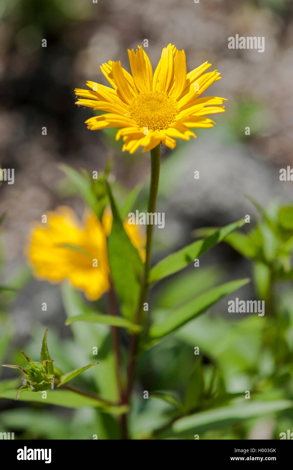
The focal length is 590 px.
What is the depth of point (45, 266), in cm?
31.1
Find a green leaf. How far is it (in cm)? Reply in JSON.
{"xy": [124, 263], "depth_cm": 21.9}
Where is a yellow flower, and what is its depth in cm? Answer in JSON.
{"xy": [152, 99], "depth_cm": 19.2}
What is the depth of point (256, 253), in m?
0.259
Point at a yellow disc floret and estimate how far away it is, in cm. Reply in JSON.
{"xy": [153, 110], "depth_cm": 18.9}
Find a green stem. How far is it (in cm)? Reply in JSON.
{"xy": [147, 266], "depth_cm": 21.0}
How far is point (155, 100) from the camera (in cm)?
19.2
